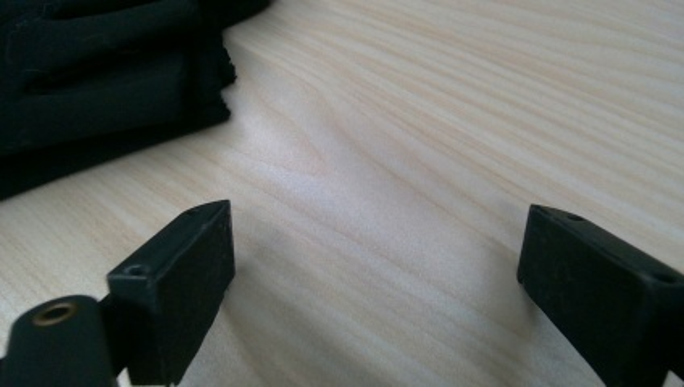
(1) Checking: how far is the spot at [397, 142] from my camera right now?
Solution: 4.9 inches
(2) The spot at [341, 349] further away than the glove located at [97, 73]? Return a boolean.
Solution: false
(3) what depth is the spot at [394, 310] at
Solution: 3.9 inches
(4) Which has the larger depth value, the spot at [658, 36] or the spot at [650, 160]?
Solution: the spot at [658, 36]
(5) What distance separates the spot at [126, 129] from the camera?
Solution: 5.0 inches
